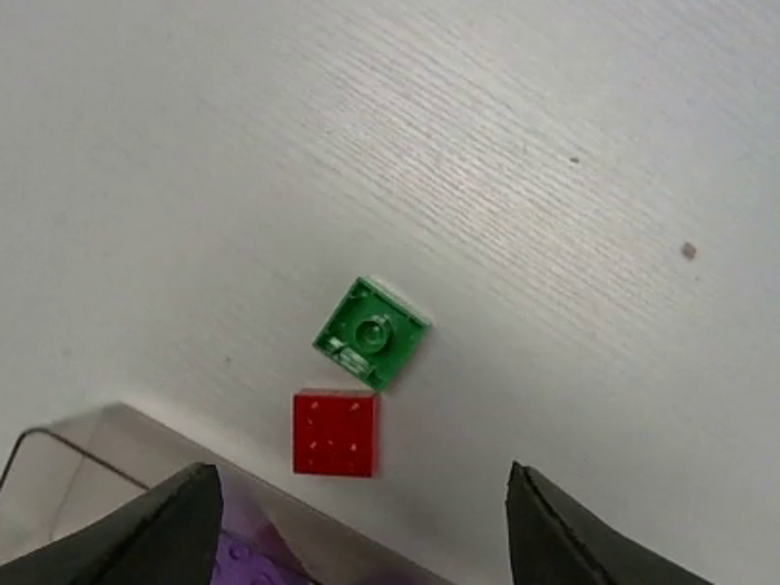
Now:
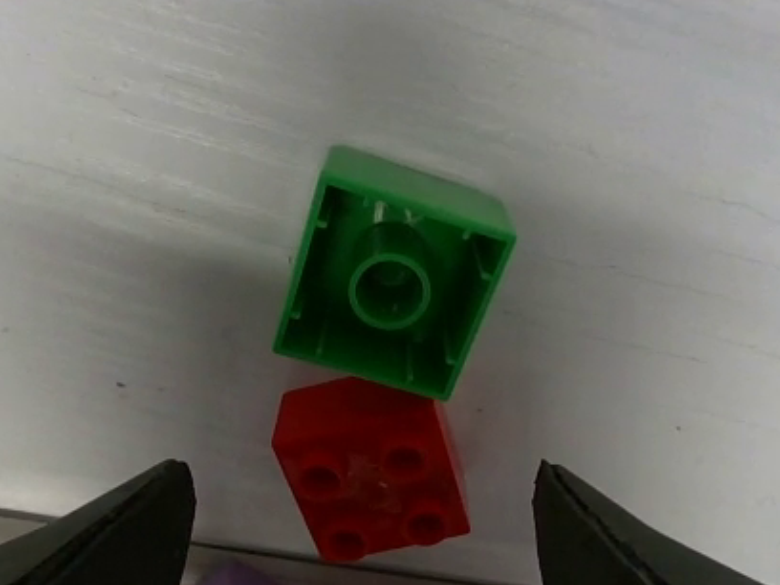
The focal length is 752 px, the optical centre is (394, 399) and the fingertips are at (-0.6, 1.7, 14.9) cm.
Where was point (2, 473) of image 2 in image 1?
[145, 388]
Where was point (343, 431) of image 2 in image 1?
[324, 406]
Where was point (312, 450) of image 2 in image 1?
[307, 414]
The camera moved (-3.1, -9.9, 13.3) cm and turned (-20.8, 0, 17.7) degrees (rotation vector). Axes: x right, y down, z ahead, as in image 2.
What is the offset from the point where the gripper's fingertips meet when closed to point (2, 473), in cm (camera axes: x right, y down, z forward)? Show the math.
Match in image 1: (145, 388)
Lens distortion: small
Without the rotation = (145, 388) rotated by (20.8, 0, -17.7) degrees = (97, 190)
Shift in y = 190 − 473 = -283 px
Pixels from centre = 190 − 399 = -209 px
Depth = (focal length × move down − pixels from centre × move ahead) / shift = (752 × (-9.9) − (-209) × 13.3) / (-283) = (-7444.8 − (-2779.7)) / (-283) = -4665.1 / (-283) = 16.5 cm
Right of the camera = (x − centre x) × depth / focal length = (2 − 394) × 16.5 / 752 = -8.6 cm
Down from the camera = (y − centre y) × depth / focal length = (473 − 399) × 16.5 / 752 = 1.6 cm
Offset = (right, down, depth) − fingertips = (-8.6, 1.6, 16.5) − (-0.6, 1.7, 14.9) = (-8.0, -0.1, 1.6) cm
Between the fingers? no
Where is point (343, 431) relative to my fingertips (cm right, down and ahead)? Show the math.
Match in image 1: (324, 406)
Lens distortion: small
Without the rotation = (324, 406) rotated by (20.8, 0, -17.7) degrees = (282, 149)
Shift in y = 149 − 431 = -282 px
Pixels from centre = 149 − 399 = -250 px
Depth = (focal length × move down − pixels from centre × move ahead) / shift = (752 × (-9.9) − (-250) × 13.3) / (-282) = (-7444.8 − (-3325)) / (-282) = -4119.8 / (-282) = 14.6 cm
Right of the camera = (x − centre x) × depth / focal length = (343 − 394) × 14.6 / 752 = -1.0 cm
Down from the camera = (y − centre y) × depth / focal length = (431 − 399) × 14.6 / 752 = 0.6 cm
Offset = (right, down, depth) − fingertips = (-1.0, 0.6, 14.6) − (-0.6, 1.7, 14.9) = (-0.4, -1.1, -0.3) cm
Between the fingers? maybe
